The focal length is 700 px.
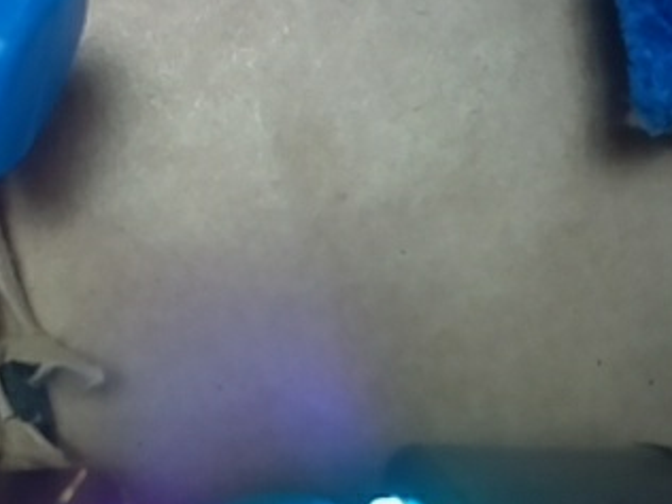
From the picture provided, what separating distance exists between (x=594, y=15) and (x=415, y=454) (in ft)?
0.16

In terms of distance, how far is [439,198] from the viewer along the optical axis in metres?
0.07

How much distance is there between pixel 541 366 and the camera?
74mm

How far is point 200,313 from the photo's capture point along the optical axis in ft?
0.22

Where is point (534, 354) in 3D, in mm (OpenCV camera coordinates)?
(20, 10, 74)

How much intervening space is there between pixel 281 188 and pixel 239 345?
0.02 metres

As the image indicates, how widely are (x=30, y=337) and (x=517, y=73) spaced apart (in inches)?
2.13

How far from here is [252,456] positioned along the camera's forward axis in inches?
2.65

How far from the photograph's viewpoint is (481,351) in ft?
0.24

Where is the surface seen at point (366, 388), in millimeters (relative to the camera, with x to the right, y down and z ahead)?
(3, 13, 70)

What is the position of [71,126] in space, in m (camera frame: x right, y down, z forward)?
(-0.024, -0.012, 0.063)

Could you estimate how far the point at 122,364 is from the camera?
6.4 cm

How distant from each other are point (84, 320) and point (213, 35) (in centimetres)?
3.0

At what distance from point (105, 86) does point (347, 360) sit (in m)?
0.04

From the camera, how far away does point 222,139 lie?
0.07 meters

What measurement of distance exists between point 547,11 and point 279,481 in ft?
0.18

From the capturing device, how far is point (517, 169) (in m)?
0.07

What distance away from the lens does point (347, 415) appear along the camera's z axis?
69 millimetres
